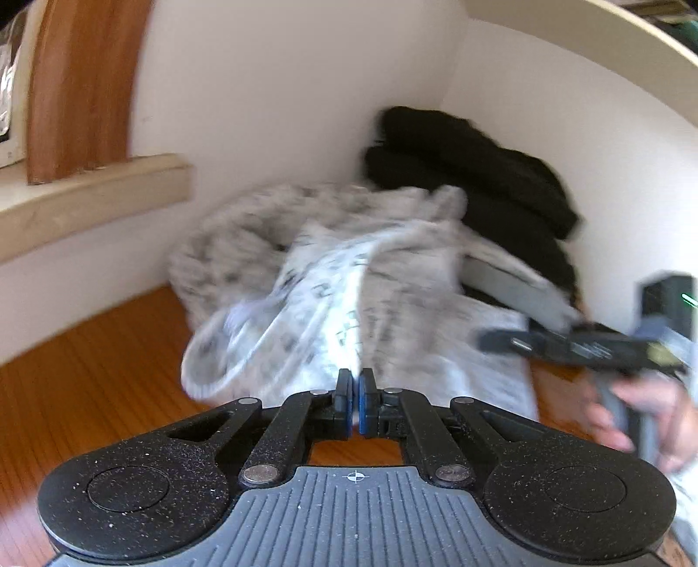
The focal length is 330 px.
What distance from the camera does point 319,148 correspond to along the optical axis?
0.33m

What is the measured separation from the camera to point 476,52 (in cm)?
47.5

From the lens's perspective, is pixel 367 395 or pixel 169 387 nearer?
pixel 367 395

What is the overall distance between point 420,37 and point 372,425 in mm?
501

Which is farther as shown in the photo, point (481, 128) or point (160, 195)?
point (481, 128)

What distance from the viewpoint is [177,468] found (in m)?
0.06

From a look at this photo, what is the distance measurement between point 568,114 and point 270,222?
0.58 metres

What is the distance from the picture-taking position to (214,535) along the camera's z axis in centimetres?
4.0

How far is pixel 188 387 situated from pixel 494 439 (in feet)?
0.56

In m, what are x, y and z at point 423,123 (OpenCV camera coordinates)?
(0.087, -0.230, 0.378)

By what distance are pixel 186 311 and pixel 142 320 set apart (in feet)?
0.12

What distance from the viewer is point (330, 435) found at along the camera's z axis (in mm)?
98

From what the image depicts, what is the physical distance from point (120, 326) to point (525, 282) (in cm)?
41.5

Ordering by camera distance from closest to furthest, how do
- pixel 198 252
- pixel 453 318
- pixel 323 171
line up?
pixel 198 252 → pixel 453 318 → pixel 323 171

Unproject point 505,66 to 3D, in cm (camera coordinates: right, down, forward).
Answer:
(28.6, -45.0, 46.3)

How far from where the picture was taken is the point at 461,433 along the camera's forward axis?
0.267 ft

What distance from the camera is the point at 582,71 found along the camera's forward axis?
393mm

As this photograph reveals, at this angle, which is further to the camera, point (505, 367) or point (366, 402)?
point (505, 367)

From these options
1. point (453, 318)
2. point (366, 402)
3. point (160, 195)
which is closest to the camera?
point (366, 402)

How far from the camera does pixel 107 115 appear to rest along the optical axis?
0.396ft

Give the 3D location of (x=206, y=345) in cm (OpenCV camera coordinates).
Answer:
(-9.7, 2.9, 19.5)

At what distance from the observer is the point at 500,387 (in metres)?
0.25

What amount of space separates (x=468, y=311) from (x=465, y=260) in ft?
0.28
